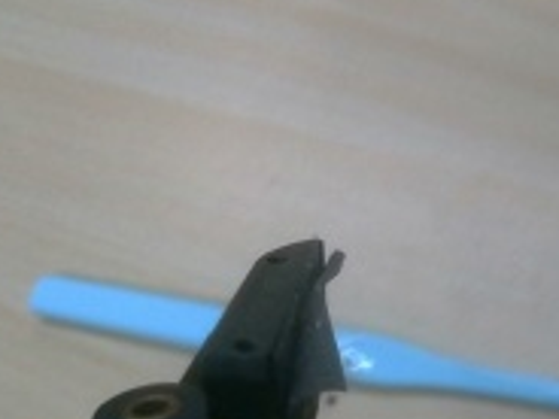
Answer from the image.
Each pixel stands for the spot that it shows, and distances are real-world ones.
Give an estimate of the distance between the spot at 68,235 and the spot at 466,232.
roughly 12.5 cm
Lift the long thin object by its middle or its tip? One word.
Middle
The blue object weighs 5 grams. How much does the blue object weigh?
The blue object weighs 5 grams.
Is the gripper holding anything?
It doesn't appear to be holding anything, though its dark finger is in front of a light blue strip-like object.
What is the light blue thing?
A long, slim, handle-like object
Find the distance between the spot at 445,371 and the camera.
roughly 16.0 cm
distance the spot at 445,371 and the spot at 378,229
roughly 4.3 cm
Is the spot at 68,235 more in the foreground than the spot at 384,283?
no
